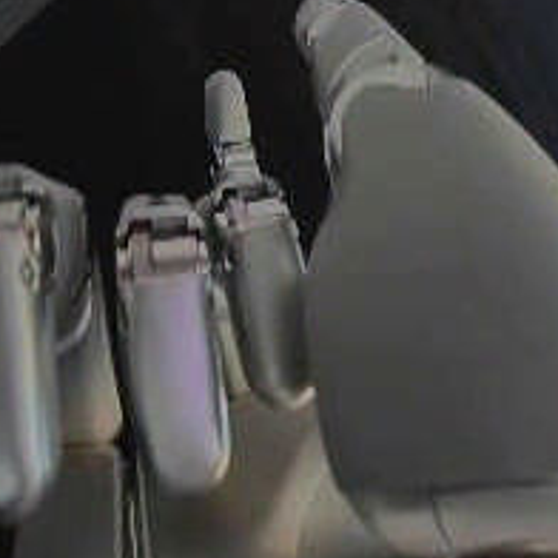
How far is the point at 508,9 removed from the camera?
1.046m

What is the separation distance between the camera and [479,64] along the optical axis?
3.227ft

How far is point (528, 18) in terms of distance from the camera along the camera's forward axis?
3.553ft

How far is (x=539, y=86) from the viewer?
3.565 feet

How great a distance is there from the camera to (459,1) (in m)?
0.964
